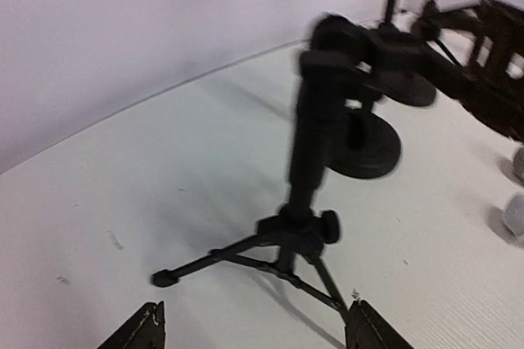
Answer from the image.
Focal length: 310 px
How far across, left or right, is the purple microphone at pixel (523, 167) from the jaws?
A: right: 35.3cm B: left: 35.3cm
A

At what distance from the camera does the purple microphone at pixel (523, 167) appear?
A: 110.8cm B: 57.5cm C: 29.9cm D: 213.5cm
C

